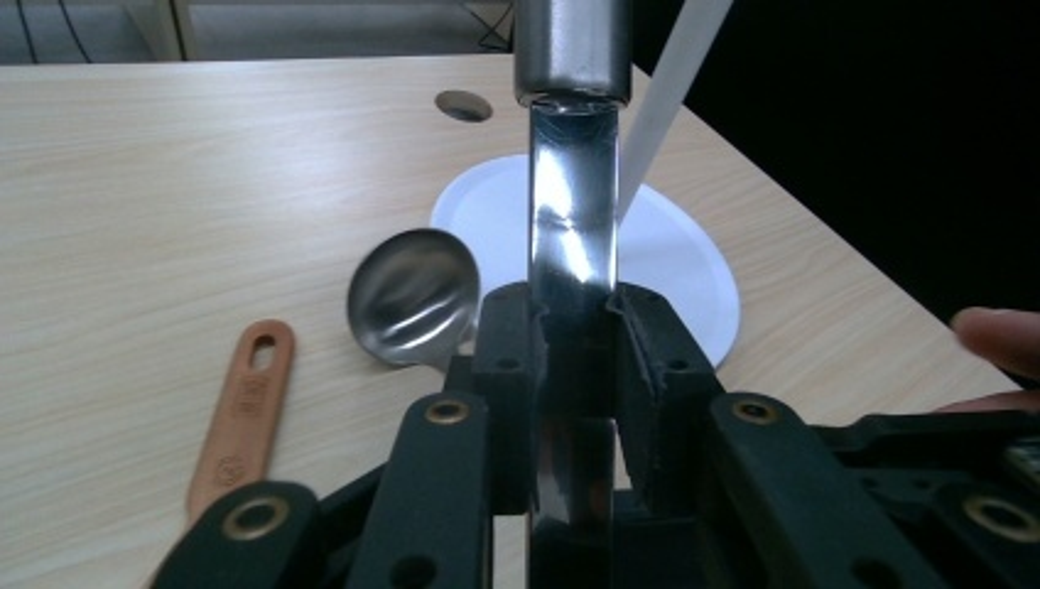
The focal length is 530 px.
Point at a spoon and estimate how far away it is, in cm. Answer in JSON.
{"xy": [413, 295], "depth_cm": 25.9}
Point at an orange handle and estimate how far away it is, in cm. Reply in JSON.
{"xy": [239, 438], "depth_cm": 21.5}
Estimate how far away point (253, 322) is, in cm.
26.0
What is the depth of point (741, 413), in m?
0.071
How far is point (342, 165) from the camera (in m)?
0.353
